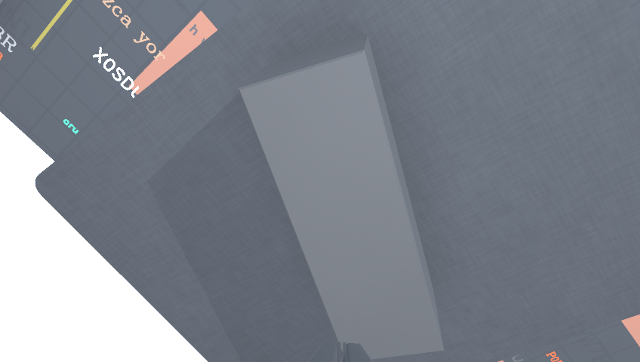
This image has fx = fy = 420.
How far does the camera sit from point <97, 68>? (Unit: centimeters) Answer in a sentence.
From the lens, point <97, 68> is about 25.8 cm away.
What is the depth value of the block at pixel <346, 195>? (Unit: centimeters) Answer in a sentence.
Relative to the camera, the block at pixel <346, 195> sits at a depth of 21.1 cm.
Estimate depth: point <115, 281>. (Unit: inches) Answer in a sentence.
In camera coordinates, point <115, 281> has a depth of 49.1 in.
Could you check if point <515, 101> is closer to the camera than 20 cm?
no
